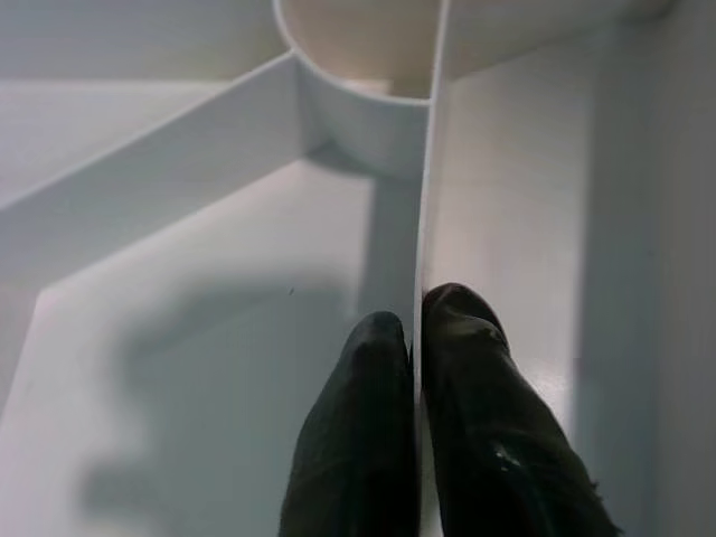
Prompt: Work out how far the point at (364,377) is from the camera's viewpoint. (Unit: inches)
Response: Approximately 2.7 in

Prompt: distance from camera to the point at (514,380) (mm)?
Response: Approximately 67 mm

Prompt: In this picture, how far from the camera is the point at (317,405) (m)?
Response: Approximately 0.068 m

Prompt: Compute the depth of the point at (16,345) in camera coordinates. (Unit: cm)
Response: Approximately 15.8 cm

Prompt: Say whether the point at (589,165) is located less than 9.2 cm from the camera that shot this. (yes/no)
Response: No

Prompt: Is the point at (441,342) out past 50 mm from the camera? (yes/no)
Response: Yes

